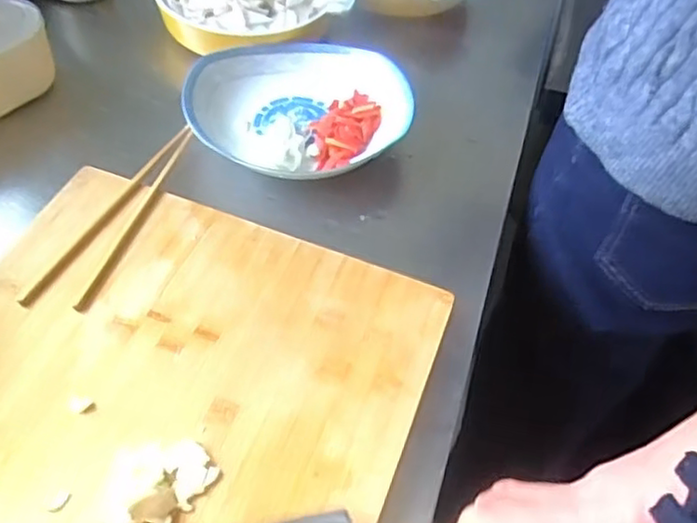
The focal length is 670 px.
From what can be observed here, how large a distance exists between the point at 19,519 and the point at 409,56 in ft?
1.93

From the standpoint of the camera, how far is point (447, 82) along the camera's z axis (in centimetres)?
75.0

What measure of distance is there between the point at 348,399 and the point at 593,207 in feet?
0.91

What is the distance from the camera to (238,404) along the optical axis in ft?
1.57

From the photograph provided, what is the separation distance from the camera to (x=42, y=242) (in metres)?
0.55

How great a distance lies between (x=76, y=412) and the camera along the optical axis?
46.0 cm

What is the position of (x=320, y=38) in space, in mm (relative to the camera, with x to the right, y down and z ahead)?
(-30, -242, 727)

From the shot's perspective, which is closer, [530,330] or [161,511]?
[161,511]

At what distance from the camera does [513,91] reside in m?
0.76

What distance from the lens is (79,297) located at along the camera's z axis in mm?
521

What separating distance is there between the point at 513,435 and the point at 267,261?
0.31 metres

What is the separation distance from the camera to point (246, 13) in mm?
721

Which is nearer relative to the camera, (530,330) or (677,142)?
(677,142)

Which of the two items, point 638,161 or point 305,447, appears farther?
point 638,161

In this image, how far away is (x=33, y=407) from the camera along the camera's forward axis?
0.46 metres

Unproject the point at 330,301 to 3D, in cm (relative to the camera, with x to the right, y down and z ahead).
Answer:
(-1.4, 3.3, 54.2)

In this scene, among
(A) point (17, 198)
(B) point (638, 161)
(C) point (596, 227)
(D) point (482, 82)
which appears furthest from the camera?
(D) point (482, 82)

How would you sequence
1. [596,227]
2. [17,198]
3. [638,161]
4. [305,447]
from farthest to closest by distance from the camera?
1. [17,198]
2. [596,227]
3. [638,161]
4. [305,447]

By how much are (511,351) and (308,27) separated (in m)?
0.40

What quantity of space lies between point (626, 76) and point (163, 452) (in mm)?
425

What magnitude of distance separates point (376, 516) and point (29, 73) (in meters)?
0.51

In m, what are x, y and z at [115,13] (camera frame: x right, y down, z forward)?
(-0.283, -0.302, 0.811)

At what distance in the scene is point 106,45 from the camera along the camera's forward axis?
0.83 m
